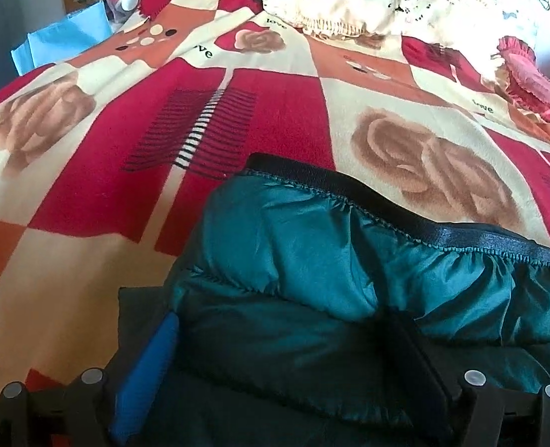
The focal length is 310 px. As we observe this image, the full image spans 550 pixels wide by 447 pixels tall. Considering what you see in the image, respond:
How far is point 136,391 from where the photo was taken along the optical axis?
0.069m

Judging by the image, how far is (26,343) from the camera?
138 millimetres

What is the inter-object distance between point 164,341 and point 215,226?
46 mm

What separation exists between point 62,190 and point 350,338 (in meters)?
0.256

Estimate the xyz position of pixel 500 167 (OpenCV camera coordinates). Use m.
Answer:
(0.277, -0.073, 0.301)

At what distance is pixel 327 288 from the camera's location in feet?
0.360

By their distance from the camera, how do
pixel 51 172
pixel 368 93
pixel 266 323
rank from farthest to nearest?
pixel 368 93, pixel 51 172, pixel 266 323

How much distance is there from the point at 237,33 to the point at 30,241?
1.685 ft

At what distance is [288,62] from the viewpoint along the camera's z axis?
1.425 feet

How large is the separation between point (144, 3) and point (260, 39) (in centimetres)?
37.6

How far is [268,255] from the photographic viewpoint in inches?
4.38

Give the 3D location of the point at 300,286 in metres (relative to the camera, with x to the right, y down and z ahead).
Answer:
(0.009, 0.023, 0.110)

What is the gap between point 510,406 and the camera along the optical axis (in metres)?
0.053

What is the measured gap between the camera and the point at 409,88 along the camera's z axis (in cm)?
43.5

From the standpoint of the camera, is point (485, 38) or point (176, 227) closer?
point (176, 227)

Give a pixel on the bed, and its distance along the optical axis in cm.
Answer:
[36, 222], 20.1 cm

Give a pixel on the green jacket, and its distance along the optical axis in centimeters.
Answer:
(416, 308), 10.8 centimeters

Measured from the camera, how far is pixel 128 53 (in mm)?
423

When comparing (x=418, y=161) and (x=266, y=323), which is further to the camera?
(x=418, y=161)
